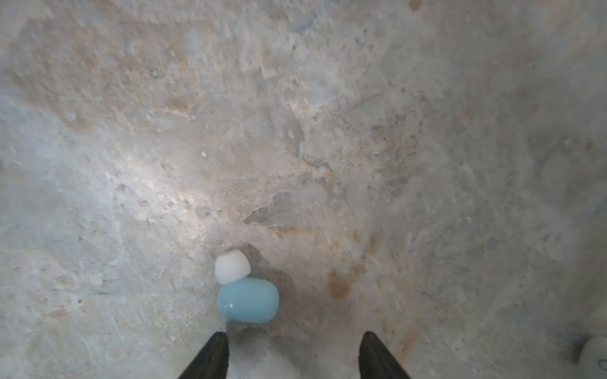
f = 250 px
> How much farther than pixel 68,108 is pixel 485,230 from the camera? (in millimetres)
25
> Any idea how far pixel 485,230 is from pixel 369,191? (in millimetres)
51
> Report the depth value at pixel 87,348. (in millimetres)
89
> Pixel 369,191 is how far from the camera? (in millimetres)
94
> What is the distance between the camera and pixel 18,116? (in millimetres)
76
